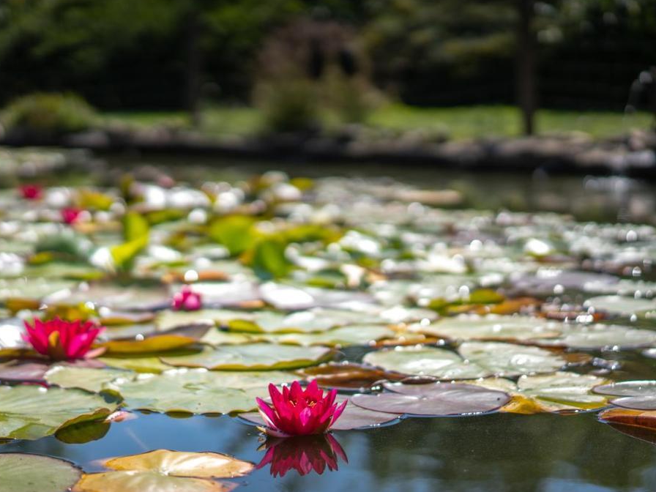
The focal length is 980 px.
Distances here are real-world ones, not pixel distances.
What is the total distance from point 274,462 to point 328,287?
1.22 m

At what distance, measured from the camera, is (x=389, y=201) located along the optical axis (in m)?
4.74

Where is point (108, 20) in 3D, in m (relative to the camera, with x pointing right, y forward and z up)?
(-2.92, 12.86, 3.01)

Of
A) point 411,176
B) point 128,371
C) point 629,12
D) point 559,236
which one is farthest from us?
point 629,12

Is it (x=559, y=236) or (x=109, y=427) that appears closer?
(x=109, y=427)

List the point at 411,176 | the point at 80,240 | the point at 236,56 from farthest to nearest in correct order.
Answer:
the point at 236,56 > the point at 411,176 > the point at 80,240

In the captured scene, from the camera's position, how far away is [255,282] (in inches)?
99.9

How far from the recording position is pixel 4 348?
1867mm

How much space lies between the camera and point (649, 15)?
814 centimetres

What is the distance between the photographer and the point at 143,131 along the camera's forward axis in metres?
8.75

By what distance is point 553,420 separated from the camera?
5.01ft

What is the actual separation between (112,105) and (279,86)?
16.5 feet

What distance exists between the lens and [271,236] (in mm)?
2700

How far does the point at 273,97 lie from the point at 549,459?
7.16m

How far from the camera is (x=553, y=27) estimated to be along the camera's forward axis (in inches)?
365

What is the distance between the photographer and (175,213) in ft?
11.5

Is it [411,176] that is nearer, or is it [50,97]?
[411,176]

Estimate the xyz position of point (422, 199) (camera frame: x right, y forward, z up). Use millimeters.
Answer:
(463, 4773, 227)

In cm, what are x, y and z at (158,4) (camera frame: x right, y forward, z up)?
(-223, 1273, 318)

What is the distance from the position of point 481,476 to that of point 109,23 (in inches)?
488

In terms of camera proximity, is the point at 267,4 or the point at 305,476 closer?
the point at 305,476

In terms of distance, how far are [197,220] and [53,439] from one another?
240 centimetres

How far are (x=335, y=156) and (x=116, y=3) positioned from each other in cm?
666
